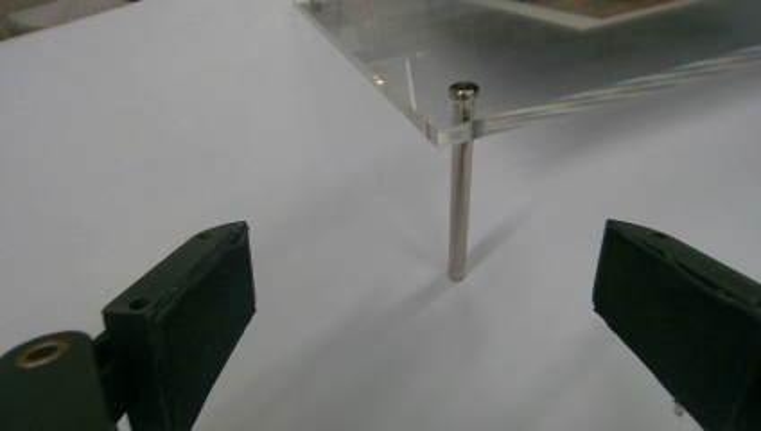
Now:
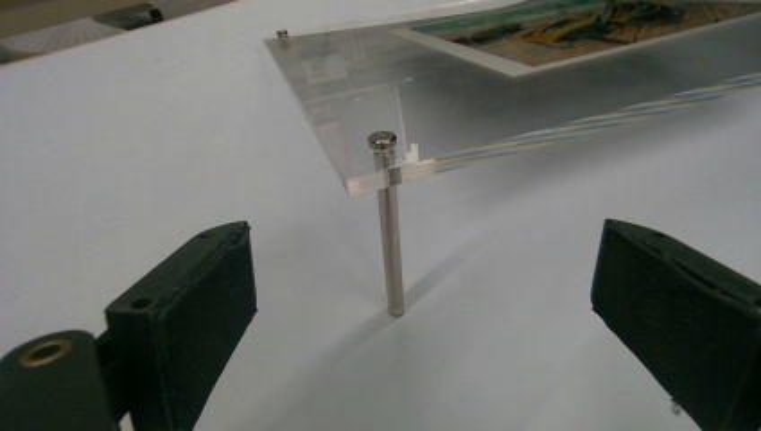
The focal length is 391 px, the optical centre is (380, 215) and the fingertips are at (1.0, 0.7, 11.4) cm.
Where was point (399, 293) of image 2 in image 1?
[462, 256]
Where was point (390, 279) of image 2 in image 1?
[454, 241]
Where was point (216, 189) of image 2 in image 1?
[258, 155]
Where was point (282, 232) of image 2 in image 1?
[331, 196]
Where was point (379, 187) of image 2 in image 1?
[461, 141]
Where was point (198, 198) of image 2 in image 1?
[241, 164]
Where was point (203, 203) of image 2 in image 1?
[247, 169]
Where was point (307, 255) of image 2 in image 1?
[359, 220]
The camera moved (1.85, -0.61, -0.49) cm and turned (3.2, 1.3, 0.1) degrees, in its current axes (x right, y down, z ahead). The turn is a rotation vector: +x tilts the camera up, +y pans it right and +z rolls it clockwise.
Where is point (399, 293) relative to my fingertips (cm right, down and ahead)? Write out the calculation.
Same point in image 1: (462, 256)
Lens distortion: small
Corrected for the turn = (462, 256) rotated by (-3.2, -1.3, -0.1) degrees = (453, 278)
Parallax in x = 453 - 399 = 54 px
Pixels from centre = 453 - 380 = 73 px
Depth = (focal length * move right - pixels from centre * move ahead) / parallax = (391 * 1.85 - 73 * (-0.49)) / 54 = (723.35 - (-35.77)) / 54 = 759.12 / 54 = 14.1 cm
Right of the camera = (x - centre x) * depth / focal length = (399 - 380) * 14.1 / 391 = 0.7 cm
Down from the camera = (y - centre y) * depth / focal length = (293 - 215) * 14.1 / 391 = 2.8 cm
From the fingertips = (right, down, depth) - fingertips = (0.7, 2.8, 14.1) - (1.0, 0.7, 11.4) = (-0.3, 2.1, 2.7) cm
Between the fingers? no
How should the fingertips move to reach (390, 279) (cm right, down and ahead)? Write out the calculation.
Same point in image 1: (454, 241)
Lens distortion: small
Corrected for the turn = (454, 241) rotated by (-3.2, -1.3, -0.1) degrees = (445, 263)
Parallax in x = 445 - 390 = 55 px
Pixels from centre = 445 - 380 = 65 px
Depth = (focal length * move right - pixels from centre * move ahead) / parallax = (391 * 1.85 - 65 * (-0.49)) / 55 = (723.35 - (-31.85)) / 55 = 755.2 / 55 = 13.7 cm
Right of the camera = (x - centre x) * depth / focal length = (390 - 380) * 13.7 / 391 = 0.4 cm
Down from the camera = (y - centre y) * depth / focal length = (279 - 215) * 13.7 / 391 = 2.2 cm
From the fingertips = (right, down, depth) - fingertips = (0.4, 2.2, 13.7) - (1.0, 0.7, 11.4) = (-0.6, 1.5, 2.3) cm
Between the fingers? no
